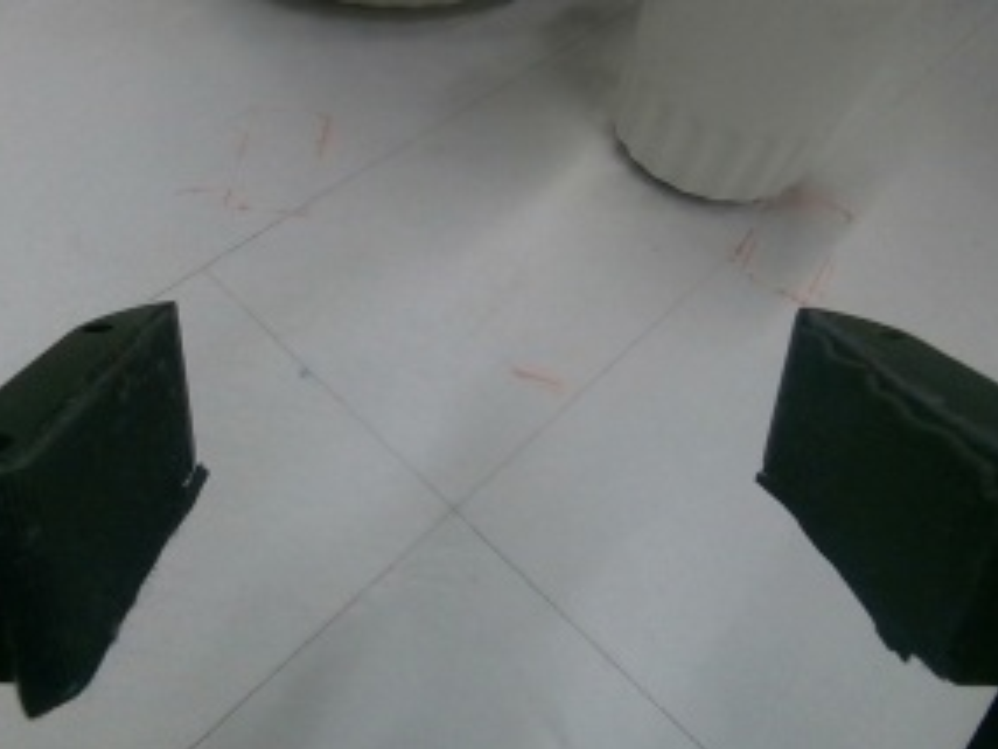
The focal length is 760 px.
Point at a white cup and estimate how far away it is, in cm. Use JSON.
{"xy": [747, 78], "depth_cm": 18.7}
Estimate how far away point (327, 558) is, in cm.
16.1
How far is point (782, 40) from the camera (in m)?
0.176
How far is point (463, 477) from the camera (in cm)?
17.4
